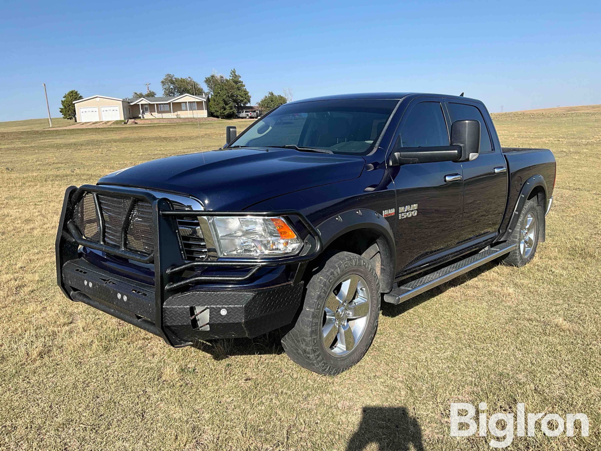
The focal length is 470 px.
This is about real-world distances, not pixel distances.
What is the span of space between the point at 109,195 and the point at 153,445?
1580mm

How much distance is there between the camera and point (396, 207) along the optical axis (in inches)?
142

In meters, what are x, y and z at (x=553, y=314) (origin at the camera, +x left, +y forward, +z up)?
(-2.37, 4.38, -0.83)

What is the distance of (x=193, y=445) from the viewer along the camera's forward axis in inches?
105

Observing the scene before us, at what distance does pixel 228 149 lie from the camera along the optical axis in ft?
14.2

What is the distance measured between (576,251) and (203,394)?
547 cm

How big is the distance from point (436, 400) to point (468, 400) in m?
0.21

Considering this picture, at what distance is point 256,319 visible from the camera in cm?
268

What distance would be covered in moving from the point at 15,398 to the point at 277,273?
1.99 metres

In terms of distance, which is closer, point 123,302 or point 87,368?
point 123,302

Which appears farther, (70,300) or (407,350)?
(70,300)

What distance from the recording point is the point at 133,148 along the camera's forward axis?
2773 centimetres

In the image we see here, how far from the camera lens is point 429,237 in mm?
4066

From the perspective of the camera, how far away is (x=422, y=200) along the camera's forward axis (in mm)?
3867

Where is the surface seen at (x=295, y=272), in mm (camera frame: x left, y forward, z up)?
(28, 2812, -280)

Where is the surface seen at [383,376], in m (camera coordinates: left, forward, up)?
(-0.60, 3.38, -1.09)

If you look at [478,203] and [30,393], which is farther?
[478,203]

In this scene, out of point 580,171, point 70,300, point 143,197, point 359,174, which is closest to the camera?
point 143,197

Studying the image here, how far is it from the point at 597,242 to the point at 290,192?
19.1ft

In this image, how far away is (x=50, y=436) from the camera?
274 centimetres

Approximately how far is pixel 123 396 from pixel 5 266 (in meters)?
3.67

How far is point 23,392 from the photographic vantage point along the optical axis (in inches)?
125

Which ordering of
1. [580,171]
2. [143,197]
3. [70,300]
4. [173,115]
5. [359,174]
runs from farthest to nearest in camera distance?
[173,115] > [580,171] > [70,300] > [359,174] > [143,197]
